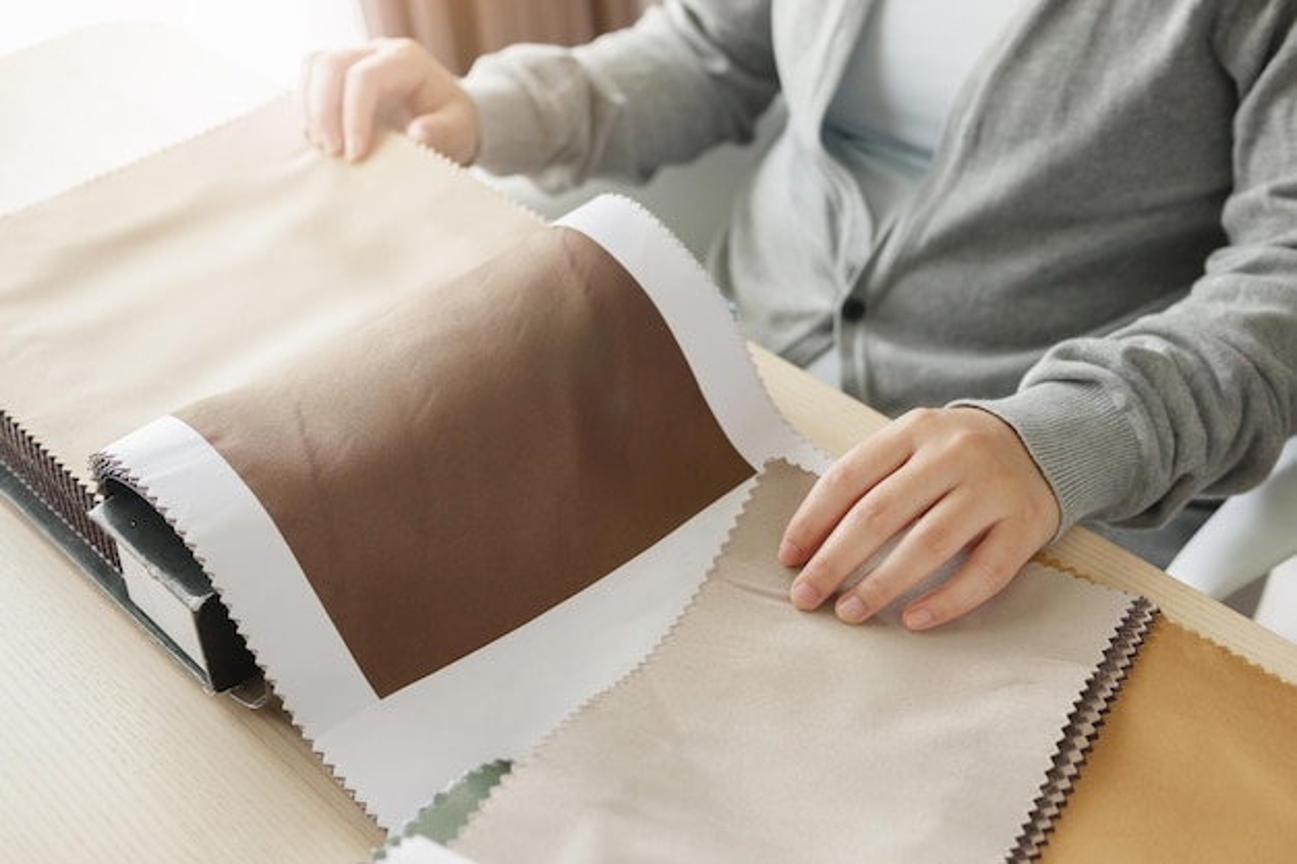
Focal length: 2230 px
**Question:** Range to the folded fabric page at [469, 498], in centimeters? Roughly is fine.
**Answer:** 113 centimeters

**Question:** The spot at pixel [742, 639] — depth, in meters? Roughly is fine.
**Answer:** 1.13 meters

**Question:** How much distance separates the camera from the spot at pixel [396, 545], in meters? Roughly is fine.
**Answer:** 1.10 meters

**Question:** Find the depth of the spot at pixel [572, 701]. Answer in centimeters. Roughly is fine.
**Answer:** 110 centimeters

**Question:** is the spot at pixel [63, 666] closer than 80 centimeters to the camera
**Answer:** No

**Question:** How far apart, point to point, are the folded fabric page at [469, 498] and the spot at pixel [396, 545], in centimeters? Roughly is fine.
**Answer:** 5 centimeters

